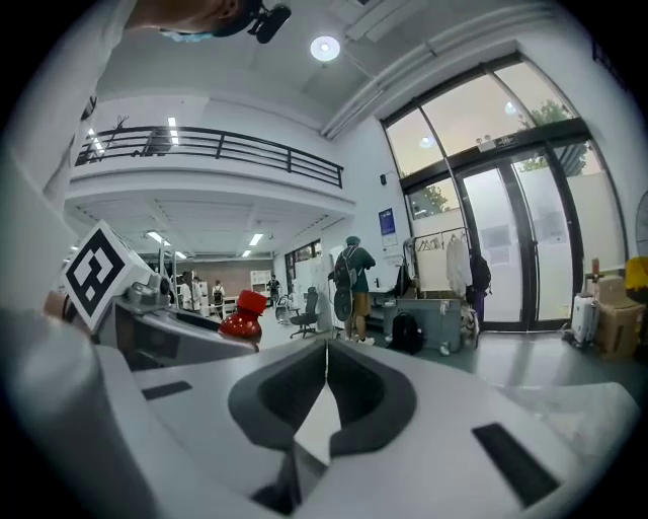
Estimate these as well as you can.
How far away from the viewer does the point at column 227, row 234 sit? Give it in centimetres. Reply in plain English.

Relative to the camera, the point at column 227, row 234 sits at a depth of 381 cm.

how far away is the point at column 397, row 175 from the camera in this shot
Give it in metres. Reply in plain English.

The point at column 397, row 175 appears at a camera distance of 2.46 m.

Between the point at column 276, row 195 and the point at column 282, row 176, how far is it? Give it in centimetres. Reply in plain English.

The real-world distance between the point at column 282, row 176 and the point at column 276, row 195 is approximately 33 cm.

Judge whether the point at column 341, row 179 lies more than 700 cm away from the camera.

No.

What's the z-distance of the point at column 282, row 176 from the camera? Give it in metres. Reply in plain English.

The distance between the lens and the point at column 282, row 176 is 2.23 m.

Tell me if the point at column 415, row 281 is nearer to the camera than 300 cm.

Yes.

